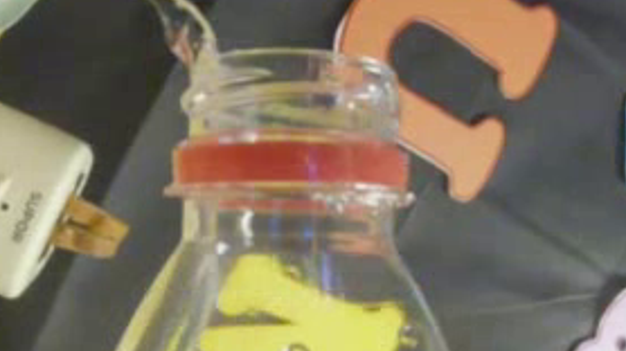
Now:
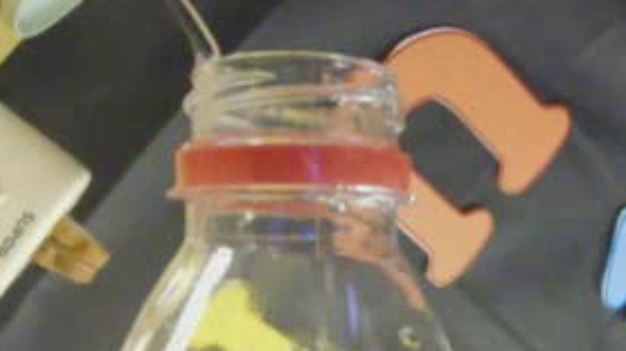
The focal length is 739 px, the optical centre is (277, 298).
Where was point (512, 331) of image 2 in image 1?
[546, 234]
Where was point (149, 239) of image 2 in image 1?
[159, 223]
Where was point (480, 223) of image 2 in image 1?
[491, 133]
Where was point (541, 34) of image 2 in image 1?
out of view
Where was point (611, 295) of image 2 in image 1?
out of view
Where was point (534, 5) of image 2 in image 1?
out of view
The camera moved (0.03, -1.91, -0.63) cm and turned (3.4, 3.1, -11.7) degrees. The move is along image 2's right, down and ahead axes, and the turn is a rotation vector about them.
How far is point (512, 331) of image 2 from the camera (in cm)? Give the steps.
In image 1: (546, 234)
Lens distortion: too large to triangulate
Depth by eye ≈ 107.2 cm
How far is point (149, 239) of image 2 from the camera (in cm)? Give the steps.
In image 1: (159, 223)
Lens distortion: too large to triangulate
Depth by eye ≈ 84.2 cm
